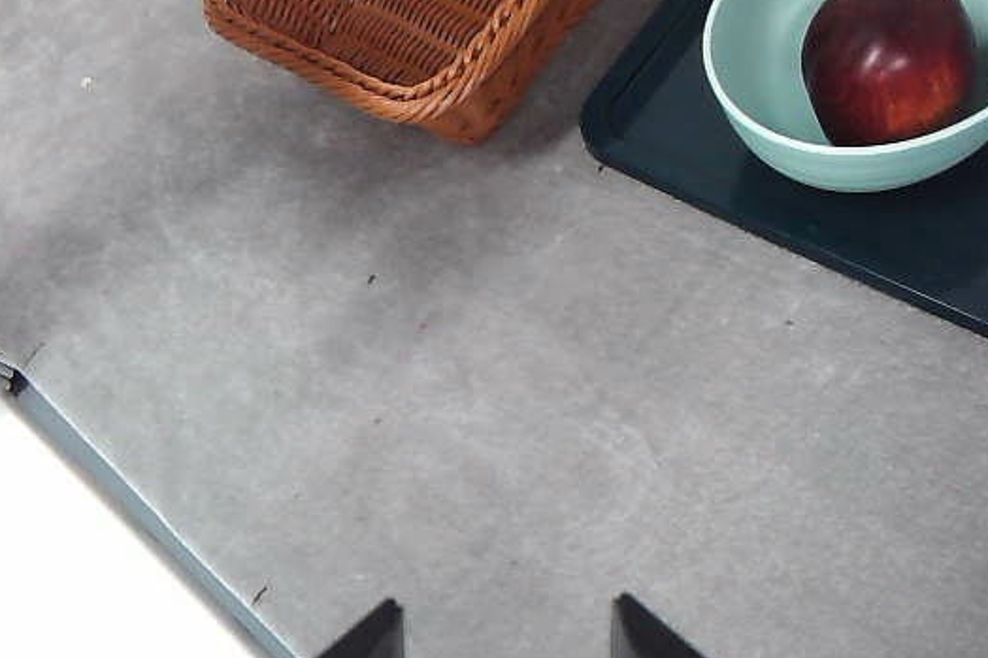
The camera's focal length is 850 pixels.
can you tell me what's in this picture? a grey surface with part of a brown wicker basket and a dark tray holding a pale teal bowl with a dark red fruit in it, with two dark gripper tips at the bottom edge.
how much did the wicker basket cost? can't tell from a photo
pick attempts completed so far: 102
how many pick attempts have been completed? 102 pick attempts have been completed so far.
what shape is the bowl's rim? round
how far is the plum at (887, 53) off the gripper centerline, left or right? I need it in metres. Tell me briefly. Roughly 0.134 m right for the plum at (887, 53).
